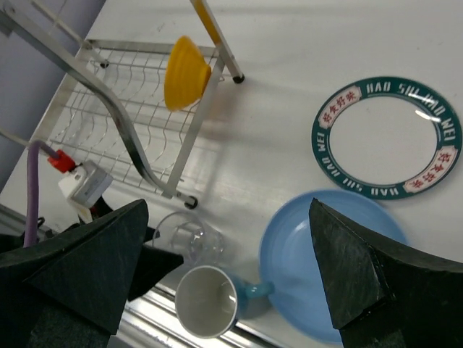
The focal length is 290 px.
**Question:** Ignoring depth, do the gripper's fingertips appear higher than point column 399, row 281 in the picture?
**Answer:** yes

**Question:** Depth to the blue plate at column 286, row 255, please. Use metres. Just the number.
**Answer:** 0.421

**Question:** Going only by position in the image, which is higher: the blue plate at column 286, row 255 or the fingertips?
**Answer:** the fingertips

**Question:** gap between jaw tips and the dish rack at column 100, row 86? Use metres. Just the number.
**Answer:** 0.212

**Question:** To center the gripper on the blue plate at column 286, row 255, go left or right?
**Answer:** right

